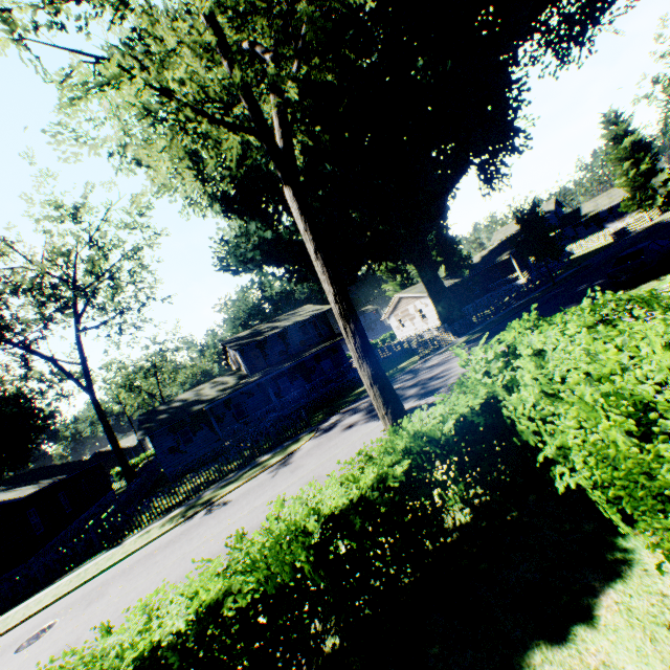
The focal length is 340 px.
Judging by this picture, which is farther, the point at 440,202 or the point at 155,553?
the point at 440,202

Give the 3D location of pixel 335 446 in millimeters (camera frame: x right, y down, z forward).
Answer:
(24, 5081, 15266)

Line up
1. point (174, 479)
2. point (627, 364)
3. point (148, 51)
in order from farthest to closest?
point (174, 479) > point (148, 51) > point (627, 364)

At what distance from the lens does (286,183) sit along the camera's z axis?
32.3ft

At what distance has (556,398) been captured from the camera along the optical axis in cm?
458

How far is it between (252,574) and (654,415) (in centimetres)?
492

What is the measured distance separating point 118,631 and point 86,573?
14.8 meters

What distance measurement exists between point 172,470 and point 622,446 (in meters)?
32.3

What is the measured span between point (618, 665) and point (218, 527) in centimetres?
1241

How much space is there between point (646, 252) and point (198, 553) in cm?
2350

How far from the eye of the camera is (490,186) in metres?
34.6

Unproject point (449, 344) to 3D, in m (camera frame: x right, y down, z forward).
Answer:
(9.09, 0.79, 26.56)

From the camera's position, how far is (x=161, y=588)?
467 centimetres

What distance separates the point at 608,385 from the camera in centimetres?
365

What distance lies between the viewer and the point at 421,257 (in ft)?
98.0

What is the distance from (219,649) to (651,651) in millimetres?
4535

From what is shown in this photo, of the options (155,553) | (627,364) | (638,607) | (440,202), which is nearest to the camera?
(627,364)

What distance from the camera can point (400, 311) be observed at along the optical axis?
47469 mm

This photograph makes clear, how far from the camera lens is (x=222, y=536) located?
11531 millimetres

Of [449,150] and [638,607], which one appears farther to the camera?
[449,150]

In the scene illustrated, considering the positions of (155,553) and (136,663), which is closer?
(136,663)

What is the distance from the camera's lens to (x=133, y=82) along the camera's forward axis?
844 cm

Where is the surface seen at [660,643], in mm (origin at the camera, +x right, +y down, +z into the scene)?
(3246, 3079, 3346)
